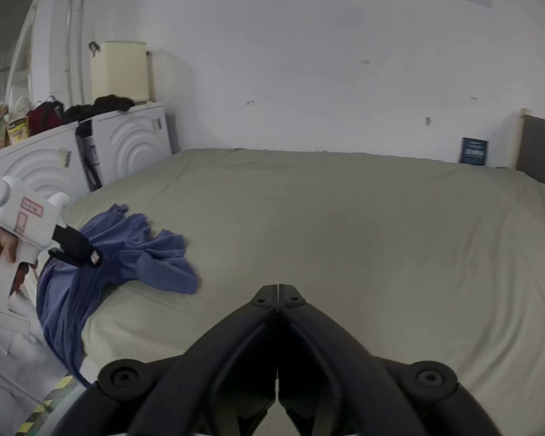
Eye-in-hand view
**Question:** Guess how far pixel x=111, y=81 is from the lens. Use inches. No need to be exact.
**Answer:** 39in

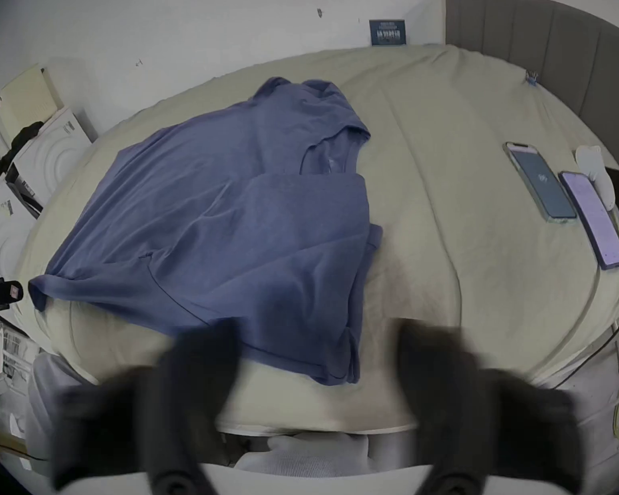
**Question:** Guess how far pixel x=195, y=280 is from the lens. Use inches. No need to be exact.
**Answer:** 9in

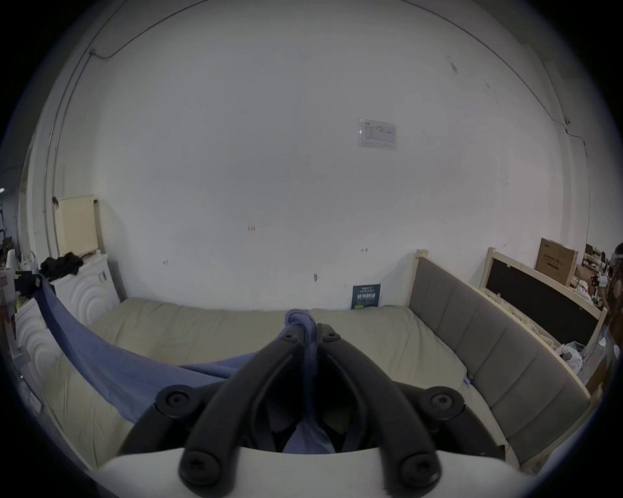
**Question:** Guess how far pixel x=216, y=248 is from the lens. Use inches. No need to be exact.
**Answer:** 38in

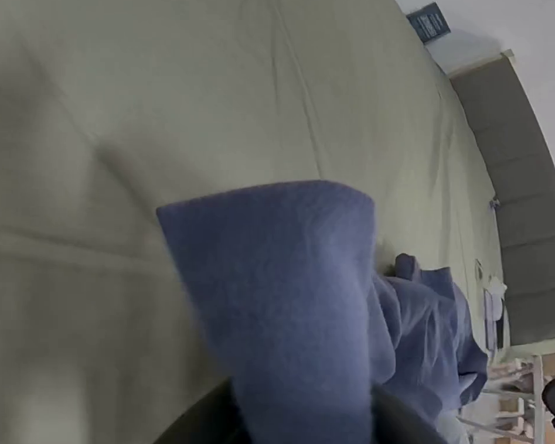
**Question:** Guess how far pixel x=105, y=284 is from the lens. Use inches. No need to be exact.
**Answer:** 5in

